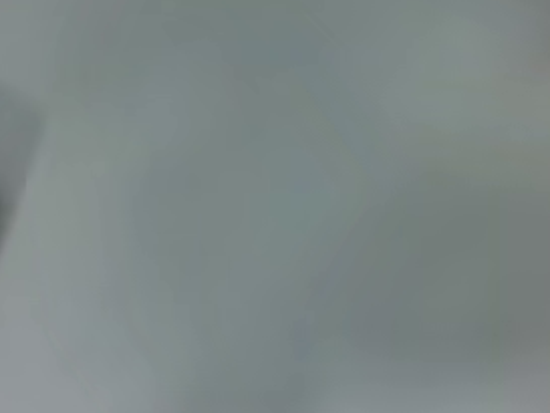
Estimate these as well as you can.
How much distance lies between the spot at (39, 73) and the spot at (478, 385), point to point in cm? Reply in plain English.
The distance separating the spot at (39, 73) and the spot at (478, 385) is roughly 10.8 centimeters.

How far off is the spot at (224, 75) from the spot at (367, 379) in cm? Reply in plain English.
The 3D distance between the spot at (367, 379) and the spot at (224, 75) comes to 6.7 centimeters.

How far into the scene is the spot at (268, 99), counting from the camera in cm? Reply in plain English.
Looking through the camera, the spot at (268, 99) is about 24.6 centimeters away.

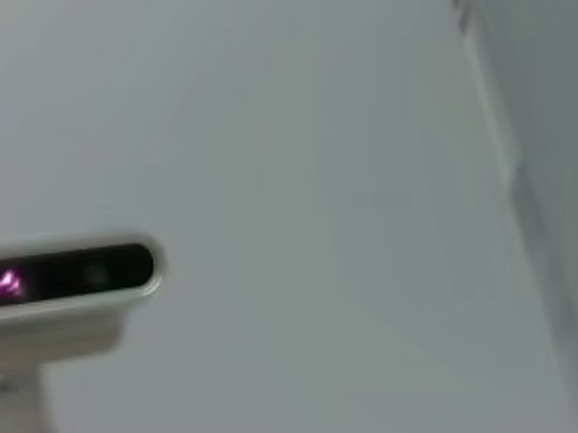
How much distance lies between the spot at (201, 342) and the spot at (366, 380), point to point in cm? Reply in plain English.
The distance separating the spot at (201, 342) and the spot at (366, 380) is roughly 12.9 centimeters.

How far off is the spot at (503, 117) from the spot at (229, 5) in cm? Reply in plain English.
The 3D distance between the spot at (229, 5) and the spot at (503, 117) comes to 23.1 centimeters.

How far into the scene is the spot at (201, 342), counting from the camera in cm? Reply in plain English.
Looking through the camera, the spot at (201, 342) is about 90.2 centimeters away.

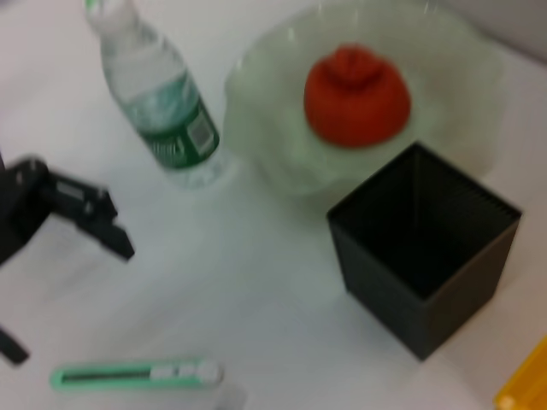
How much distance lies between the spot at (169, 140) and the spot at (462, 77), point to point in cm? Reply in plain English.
The distance separating the spot at (169, 140) and the spot at (462, 77) is roughly 24.1 centimeters.

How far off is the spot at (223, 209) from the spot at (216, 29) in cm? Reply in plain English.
The 3D distance between the spot at (216, 29) and the spot at (223, 209) comes to 25.4 centimeters.

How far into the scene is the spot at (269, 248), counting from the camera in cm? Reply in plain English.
Looking through the camera, the spot at (269, 248) is about 40.9 centimeters away.

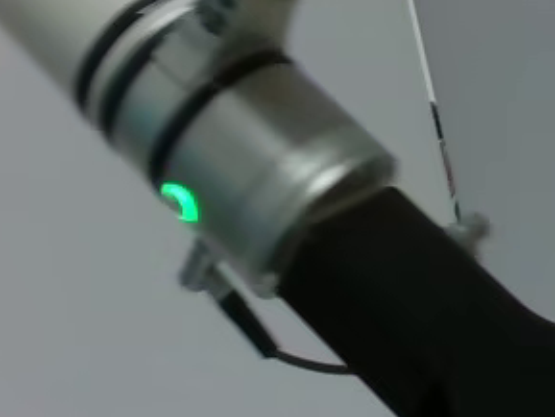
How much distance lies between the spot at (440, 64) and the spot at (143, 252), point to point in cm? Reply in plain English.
The distance separating the spot at (440, 64) and the spot at (143, 252) is roughly 27.8 centimeters.

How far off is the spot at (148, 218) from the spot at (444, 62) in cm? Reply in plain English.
The 3D distance between the spot at (444, 62) and the spot at (148, 218) comes to 26.3 centimeters.

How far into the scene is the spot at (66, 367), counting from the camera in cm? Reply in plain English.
Looking through the camera, the spot at (66, 367) is about 84.4 centimeters away.

